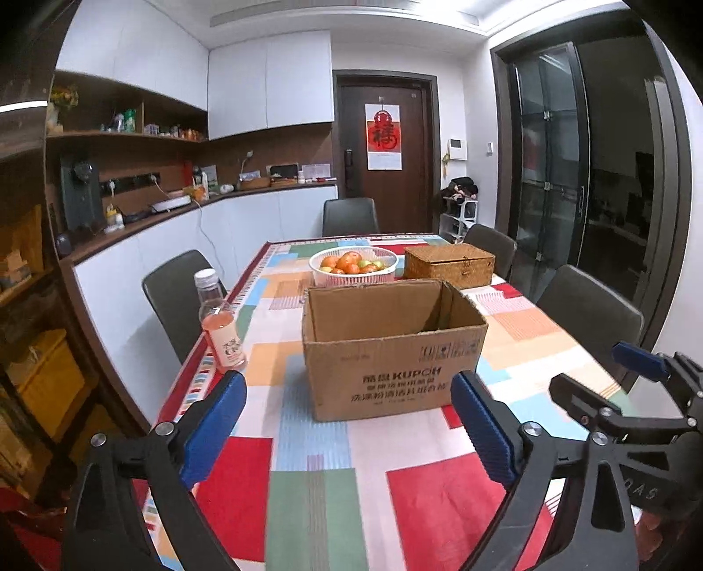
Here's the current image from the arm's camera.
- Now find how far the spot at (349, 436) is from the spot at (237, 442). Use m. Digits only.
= 0.16
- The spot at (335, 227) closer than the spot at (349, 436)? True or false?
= False
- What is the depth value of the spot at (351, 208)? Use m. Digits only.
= 1.85
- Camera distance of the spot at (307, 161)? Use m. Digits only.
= 2.10
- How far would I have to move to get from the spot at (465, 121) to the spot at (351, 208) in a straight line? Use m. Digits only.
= 1.52
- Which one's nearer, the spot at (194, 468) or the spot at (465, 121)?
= spot at (194, 468)
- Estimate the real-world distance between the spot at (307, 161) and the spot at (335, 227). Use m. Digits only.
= 0.79
